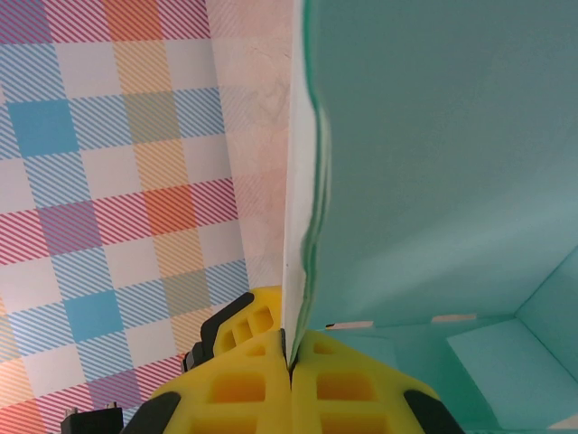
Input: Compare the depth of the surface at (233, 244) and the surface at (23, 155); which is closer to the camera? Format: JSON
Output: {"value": "surface at (23, 155)"}
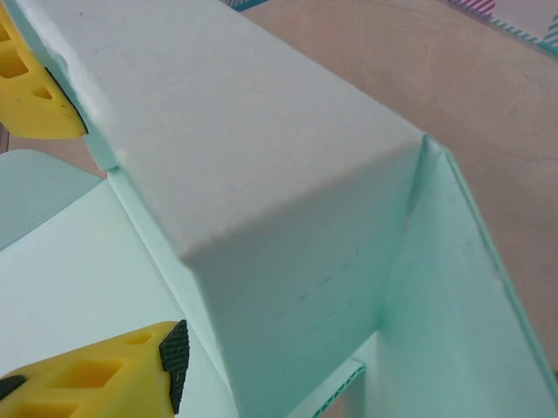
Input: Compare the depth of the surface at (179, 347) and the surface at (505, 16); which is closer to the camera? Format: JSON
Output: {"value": "surface at (179, 347)"}
